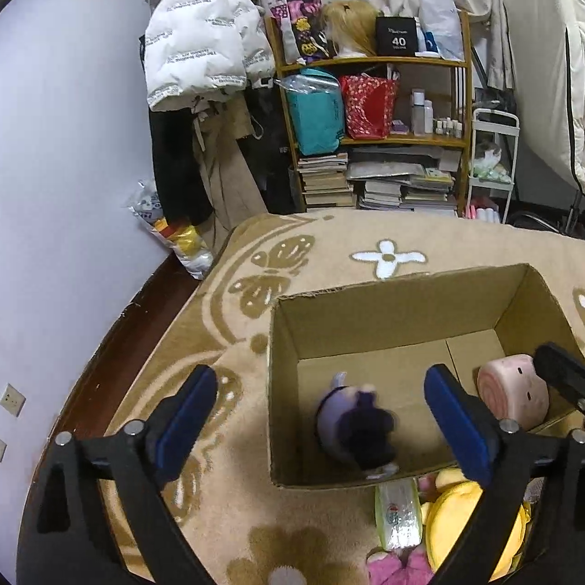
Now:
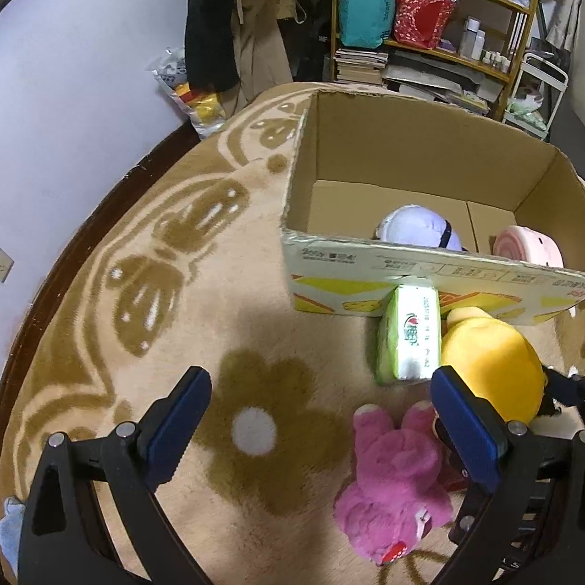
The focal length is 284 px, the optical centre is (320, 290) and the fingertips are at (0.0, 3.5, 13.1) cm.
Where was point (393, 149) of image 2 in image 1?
[362, 326]
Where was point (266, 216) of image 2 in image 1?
[260, 405]
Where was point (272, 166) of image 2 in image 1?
[256, 348]
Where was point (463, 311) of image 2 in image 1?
[446, 472]
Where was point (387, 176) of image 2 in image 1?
[364, 343]
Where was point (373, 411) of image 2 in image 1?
[383, 557]
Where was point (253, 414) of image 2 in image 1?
[283, 571]
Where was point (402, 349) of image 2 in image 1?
[387, 530]
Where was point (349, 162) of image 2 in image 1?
[325, 344]
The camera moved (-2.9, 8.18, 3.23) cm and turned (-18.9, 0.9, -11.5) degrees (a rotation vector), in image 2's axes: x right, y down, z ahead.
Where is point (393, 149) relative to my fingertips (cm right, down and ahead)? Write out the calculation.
In image 1: (362, 326)
Lens distortion: too large to triangulate
Depth by eye ≈ 22.9 cm
Right of the camera ≈ 6.6 cm
Down from the camera ≈ -12.8 cm
Offset = (right, down, depth) − fingertips = (6.6, -12.8, 22.9) − (0.0, 3.5, 13.1) = (6.6, -16.3, 9.8) cm
Between the fingers? no
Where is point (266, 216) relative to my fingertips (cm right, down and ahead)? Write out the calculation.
In image 1: (260, 405)
Lens distortion: too large to triangulate
Depth by eye ≈ 26.8 cm
Right of the camera ≈ -5.3 cm
Down from the camera ≈ -7.3 cm
Offset = (right, down, depth) − fingertips = (-5.3, -7.3, 26.8) − (0.0, 3.5, 13.1) = (-5.3, -10.8, 13.7) cm
Between the fingers? no
